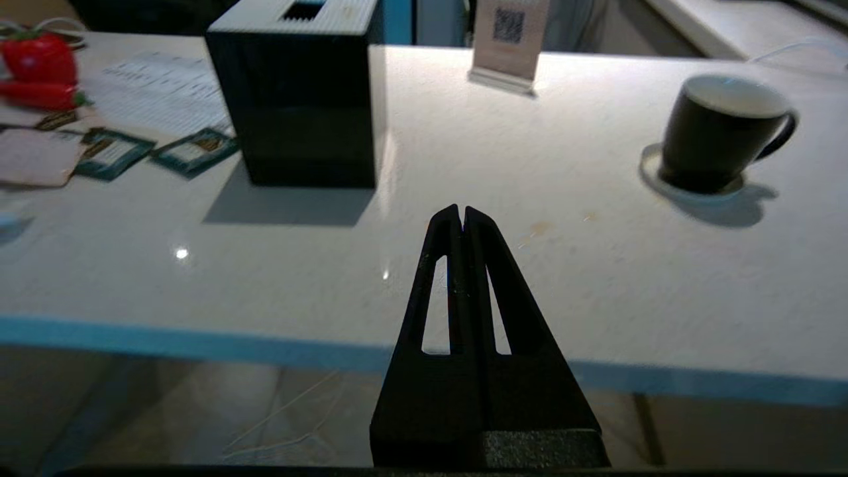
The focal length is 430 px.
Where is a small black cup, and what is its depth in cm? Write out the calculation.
Location: (715, 132)
Endpoints: (708, 193), (746, 78)
Size in pixels = sqrt((746 - 708)**2 + (193 - 78)**2) = 121 px
Real size ~ 11.6 cm
Distance = focal length * real size / size in pixels = 430 * 11.6 / 121 = 41.2 cm
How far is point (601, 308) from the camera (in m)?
0.336
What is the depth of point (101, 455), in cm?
96.9
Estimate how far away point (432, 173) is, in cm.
45.9
